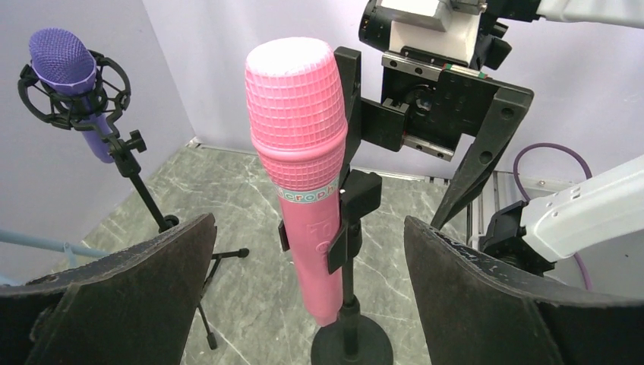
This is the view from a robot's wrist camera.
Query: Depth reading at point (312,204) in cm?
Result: 16.9 centimeters.
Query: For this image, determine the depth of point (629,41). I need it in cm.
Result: 48.3 centimeters.
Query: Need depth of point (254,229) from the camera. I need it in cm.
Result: 62.7 centimeters.
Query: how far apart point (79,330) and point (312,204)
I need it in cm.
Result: 11.3 centimeters.
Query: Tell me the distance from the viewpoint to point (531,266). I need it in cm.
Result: 38.6 centimeters.
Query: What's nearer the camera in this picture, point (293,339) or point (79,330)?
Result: Point (79,330).
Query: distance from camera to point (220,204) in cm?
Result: 68.8 centimeters.
